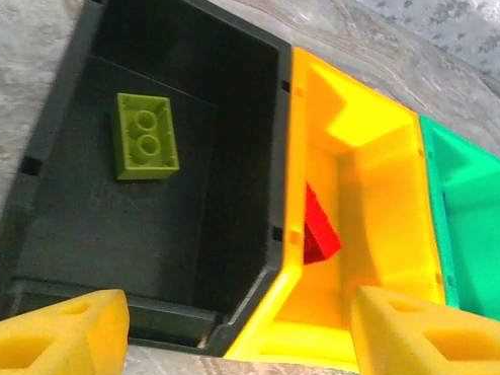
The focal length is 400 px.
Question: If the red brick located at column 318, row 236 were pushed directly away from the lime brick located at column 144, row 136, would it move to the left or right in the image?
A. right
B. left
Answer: A

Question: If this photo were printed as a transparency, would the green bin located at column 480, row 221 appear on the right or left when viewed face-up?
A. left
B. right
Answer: B

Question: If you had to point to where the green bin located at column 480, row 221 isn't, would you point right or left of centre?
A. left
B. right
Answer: A

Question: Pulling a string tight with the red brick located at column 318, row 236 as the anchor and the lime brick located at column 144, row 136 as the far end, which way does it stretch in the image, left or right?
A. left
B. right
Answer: A

